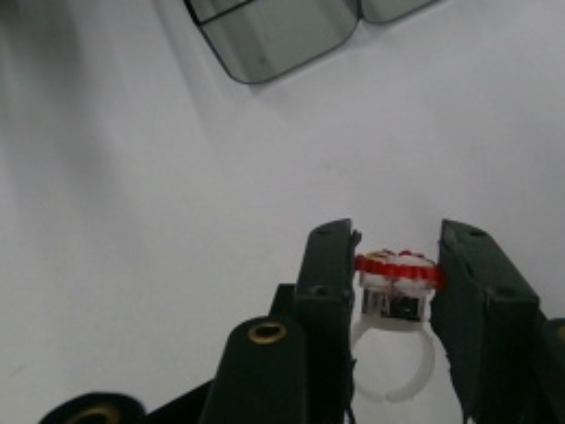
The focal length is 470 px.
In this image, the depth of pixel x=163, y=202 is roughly 21 centimeters.
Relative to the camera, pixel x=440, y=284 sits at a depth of 9 centimeters.
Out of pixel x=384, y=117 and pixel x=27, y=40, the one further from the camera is pixel x=27, y=40.
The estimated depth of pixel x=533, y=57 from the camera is 18 centimeters.
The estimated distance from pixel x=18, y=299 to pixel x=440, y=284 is 18 centimeters.
